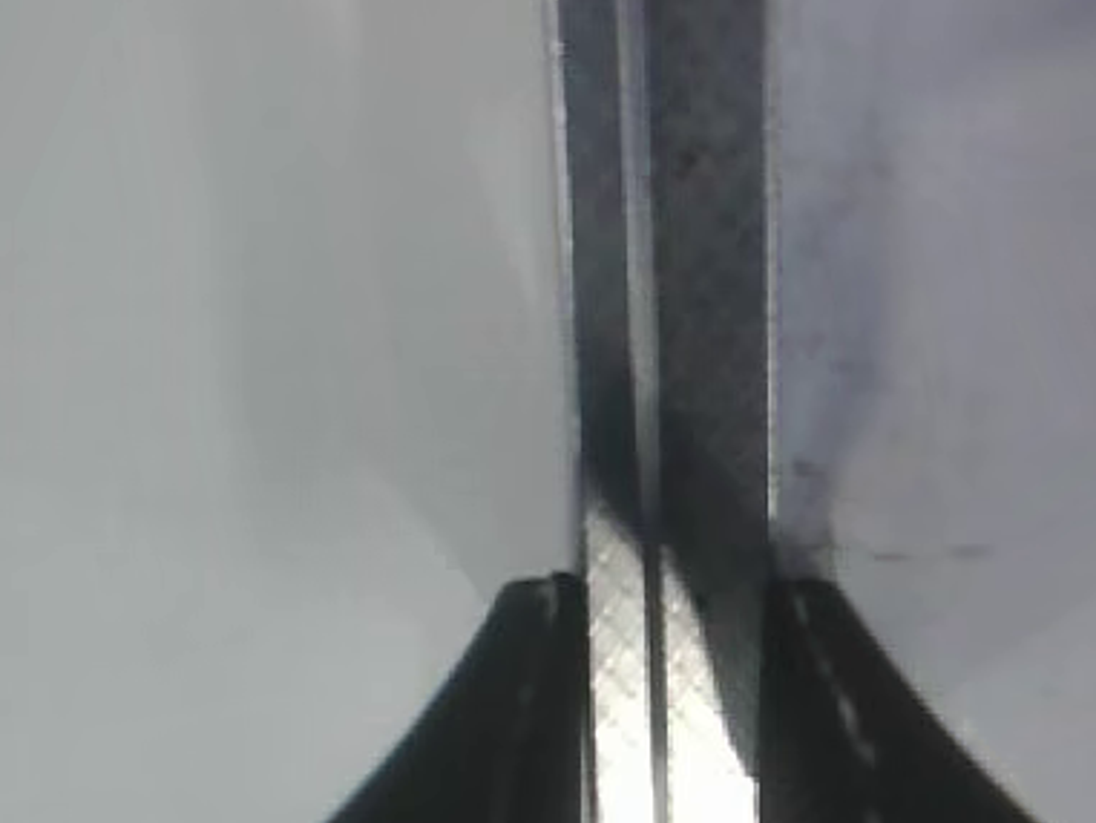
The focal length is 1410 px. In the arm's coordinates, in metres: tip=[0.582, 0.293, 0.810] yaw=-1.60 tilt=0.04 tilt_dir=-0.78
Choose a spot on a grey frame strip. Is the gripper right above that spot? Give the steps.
Grey frame strip: at (657, 246)
Where the gripper would land: (671, 677)
Error right in the picture ≈ -0.002 m
Error up in the picture ≈ 0.038 m
Picture right, in the arm's axes = (cos(yaw), sin(yaw)) = (cos(-1.60), sin(-1.60)) = (-0.029, -1.000)
Picture up, in the arm's axes = (-sin(yaw), cos(yaw)) = (1.000, -0.029)
Move = error right × picture right + error up × picture up = -0.002 × (-0.029, -1.000) + 0.038 × (1.000, -0.029) = (0.038, 0.001) m
New position = tip + move = (0.582, 0.293) + (0.038, 0.001) = (0.620, 0.294) m
Length of the move = √(0.038² + 0.001²) = 0.038 m
Lined up (within 0.02 m)? 0.038 ≥ 0.02, so no
